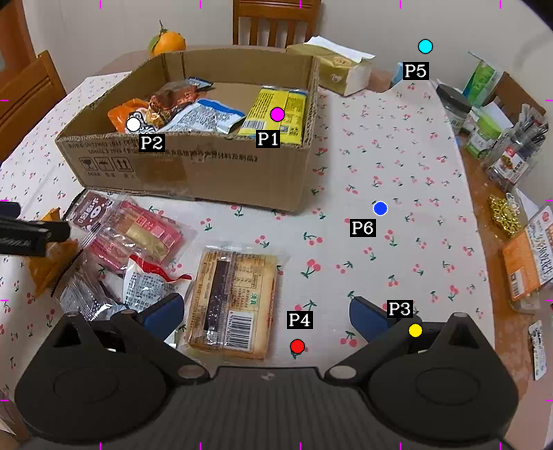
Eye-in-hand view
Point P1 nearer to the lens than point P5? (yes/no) Yes
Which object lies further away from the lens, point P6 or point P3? Point P6
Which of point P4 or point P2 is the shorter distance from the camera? Point P4
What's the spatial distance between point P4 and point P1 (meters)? 0.237 m
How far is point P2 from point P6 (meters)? 0.288 m
